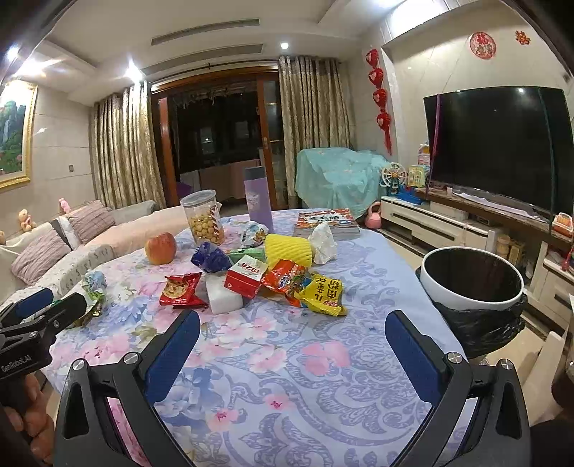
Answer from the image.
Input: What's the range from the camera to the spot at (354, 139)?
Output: roughly 266.3cm
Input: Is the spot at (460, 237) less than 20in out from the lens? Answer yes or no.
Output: no
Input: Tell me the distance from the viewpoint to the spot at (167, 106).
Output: roughly 212.5cm
